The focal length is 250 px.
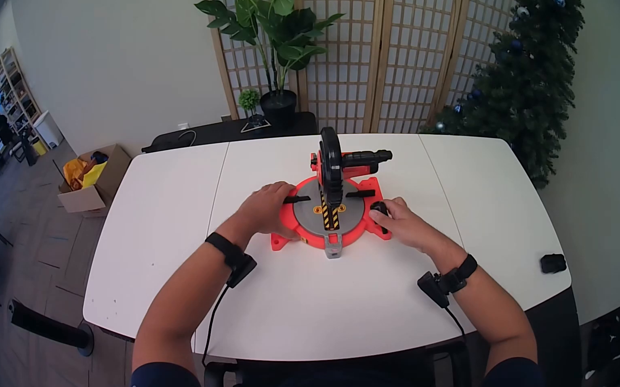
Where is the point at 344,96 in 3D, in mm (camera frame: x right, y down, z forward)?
(184, -524, 1253)

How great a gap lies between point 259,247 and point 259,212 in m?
0.119

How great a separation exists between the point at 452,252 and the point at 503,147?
61.2cm

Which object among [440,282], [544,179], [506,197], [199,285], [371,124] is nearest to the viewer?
[199,285]

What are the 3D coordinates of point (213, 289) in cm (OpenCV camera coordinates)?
(-15.0, 14.8, 34.2)

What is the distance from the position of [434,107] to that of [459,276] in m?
1.257

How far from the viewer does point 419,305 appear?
42.3cm

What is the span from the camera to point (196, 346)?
0.382 m

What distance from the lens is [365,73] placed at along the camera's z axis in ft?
3.760

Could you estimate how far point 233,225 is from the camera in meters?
0.399

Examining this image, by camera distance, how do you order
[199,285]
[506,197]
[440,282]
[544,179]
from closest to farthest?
[199,285] → [440,282] → [506,197] → [544,179]

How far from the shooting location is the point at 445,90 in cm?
118.8

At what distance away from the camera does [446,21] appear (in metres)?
0.873

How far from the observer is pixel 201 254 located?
35.0 cm

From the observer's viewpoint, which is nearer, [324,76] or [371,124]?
[324,76]

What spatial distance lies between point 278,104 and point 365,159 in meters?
0.894

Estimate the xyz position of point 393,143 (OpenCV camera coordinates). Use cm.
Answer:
(24.8, -15.1, 69.7)

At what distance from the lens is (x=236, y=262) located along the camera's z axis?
0.385m

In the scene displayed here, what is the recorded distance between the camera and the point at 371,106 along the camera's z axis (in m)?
1.289

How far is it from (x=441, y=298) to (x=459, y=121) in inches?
39.45

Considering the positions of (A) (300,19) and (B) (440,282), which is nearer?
(B) (440,282)

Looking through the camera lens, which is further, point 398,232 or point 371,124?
point 371,124

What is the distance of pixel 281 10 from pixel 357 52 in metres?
0.452
